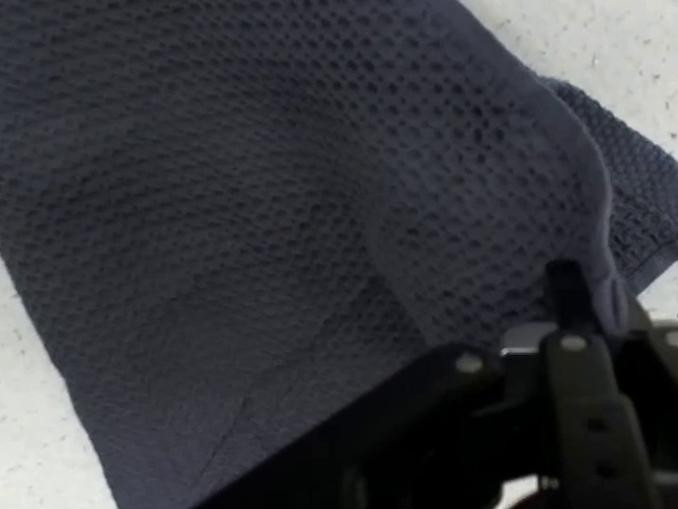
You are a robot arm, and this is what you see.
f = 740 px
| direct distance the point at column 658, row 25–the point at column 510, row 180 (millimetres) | 69 |
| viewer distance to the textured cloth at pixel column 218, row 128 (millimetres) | 245 |
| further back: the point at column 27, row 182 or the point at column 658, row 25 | point at column 27, row 182 |
